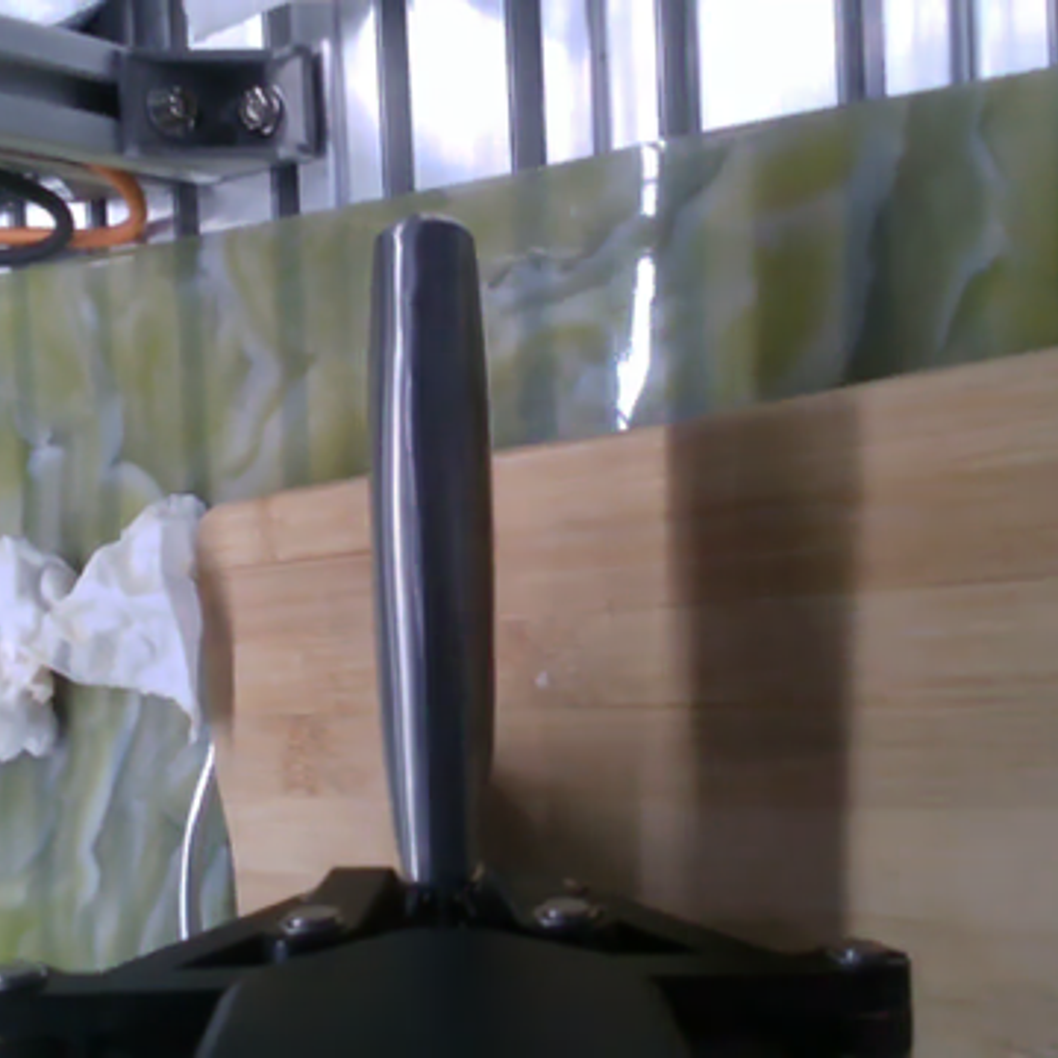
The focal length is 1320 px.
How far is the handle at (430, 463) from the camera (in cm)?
15.4
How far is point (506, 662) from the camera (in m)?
0.297
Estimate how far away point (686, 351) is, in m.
0.286
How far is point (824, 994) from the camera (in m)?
0.120
